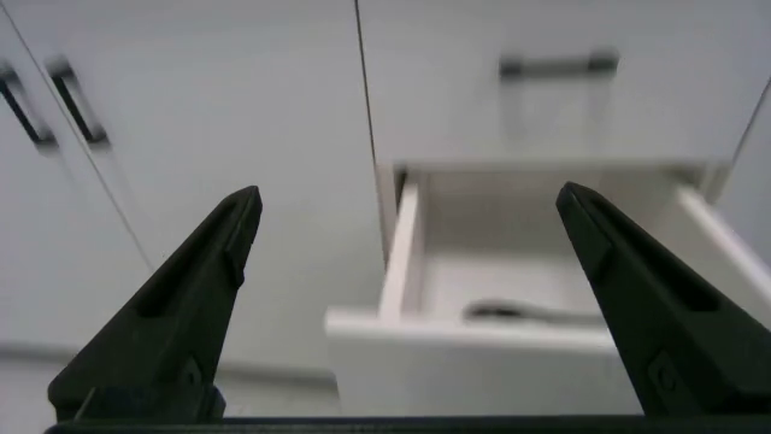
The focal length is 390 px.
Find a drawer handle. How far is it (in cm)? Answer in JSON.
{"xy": [598, 65], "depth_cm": 36.3}
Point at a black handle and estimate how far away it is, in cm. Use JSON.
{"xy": [63, 74], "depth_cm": 44.8}
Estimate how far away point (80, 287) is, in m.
0.660
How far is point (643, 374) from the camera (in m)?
0.089
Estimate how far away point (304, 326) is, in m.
0.631
